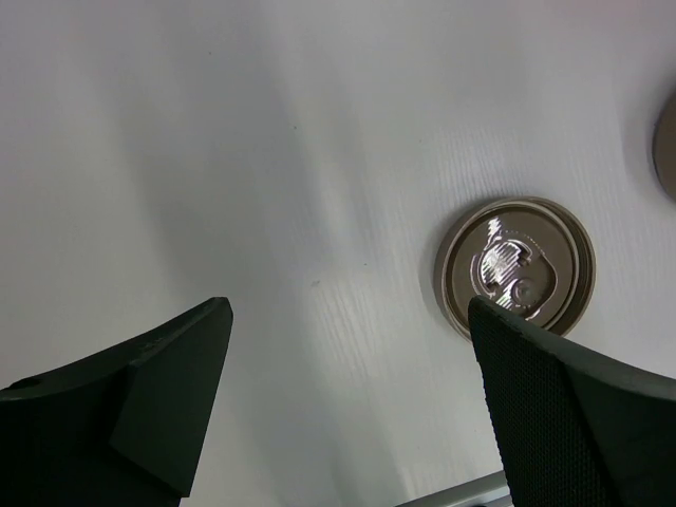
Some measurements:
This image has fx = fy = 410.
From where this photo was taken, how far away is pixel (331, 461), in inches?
12.3 in
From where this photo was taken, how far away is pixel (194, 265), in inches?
11.0 in
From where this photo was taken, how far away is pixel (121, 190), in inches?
10.5 in
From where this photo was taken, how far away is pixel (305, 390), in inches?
11.8 in
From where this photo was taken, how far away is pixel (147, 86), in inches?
10.2 in
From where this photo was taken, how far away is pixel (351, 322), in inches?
11.7 in
